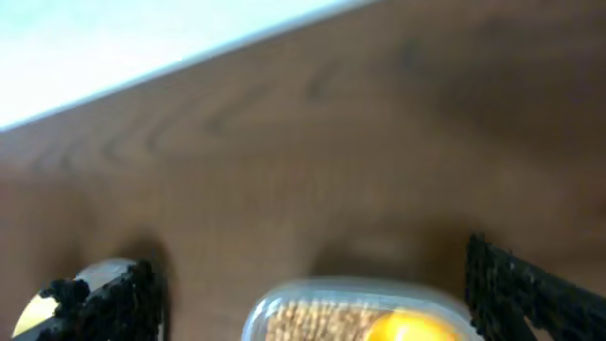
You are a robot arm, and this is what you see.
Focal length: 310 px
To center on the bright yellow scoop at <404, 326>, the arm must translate right.
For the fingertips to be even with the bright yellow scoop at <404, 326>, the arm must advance 2.2 in.
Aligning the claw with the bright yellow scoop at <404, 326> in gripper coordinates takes 2.5 in right and 3.6 in down.
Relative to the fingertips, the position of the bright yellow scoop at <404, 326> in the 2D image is lower.
